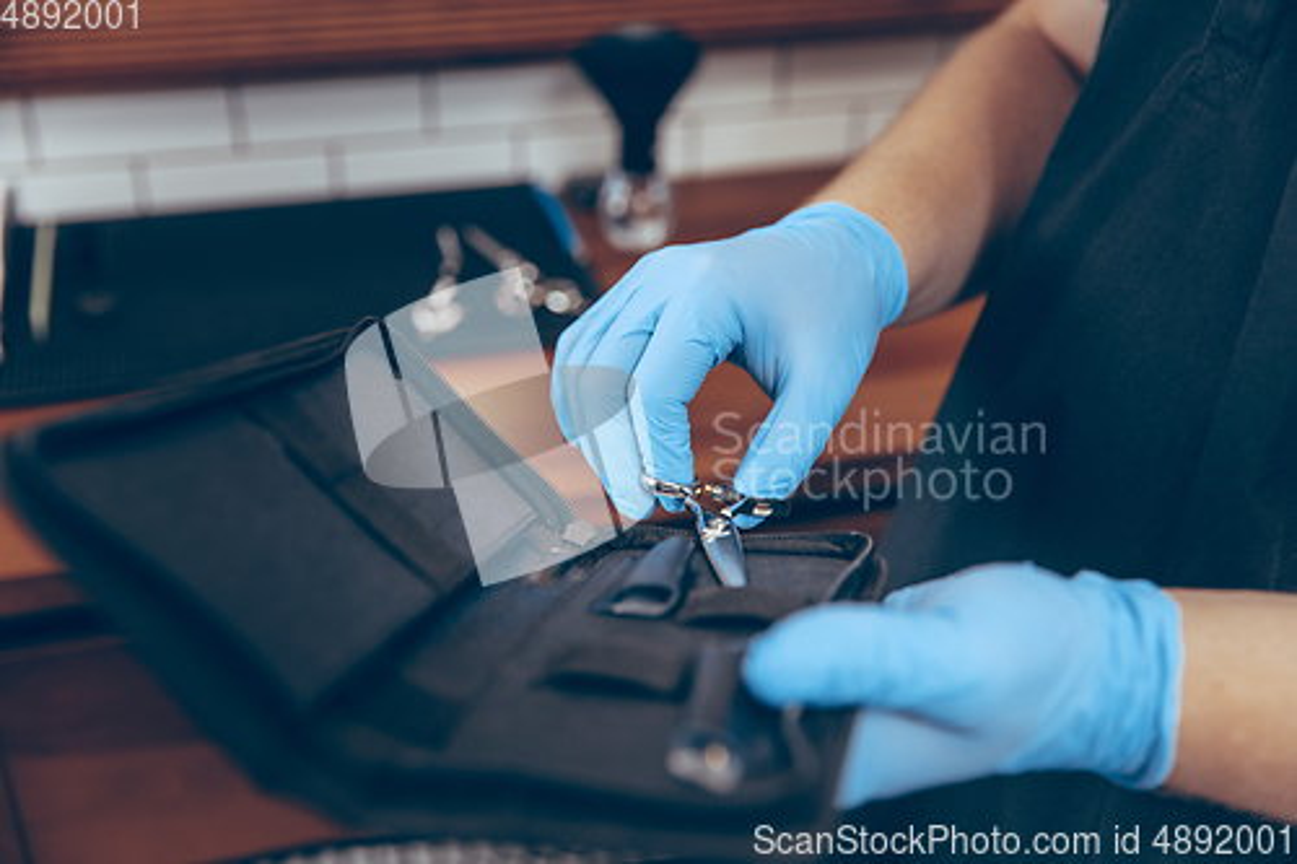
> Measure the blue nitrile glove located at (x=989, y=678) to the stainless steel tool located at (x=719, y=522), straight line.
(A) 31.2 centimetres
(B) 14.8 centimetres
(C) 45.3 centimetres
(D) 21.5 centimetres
(B)
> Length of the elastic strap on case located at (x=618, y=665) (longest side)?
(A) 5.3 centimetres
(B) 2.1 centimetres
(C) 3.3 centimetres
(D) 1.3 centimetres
(A)
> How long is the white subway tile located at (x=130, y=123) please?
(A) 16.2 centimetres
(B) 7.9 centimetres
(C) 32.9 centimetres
(A)
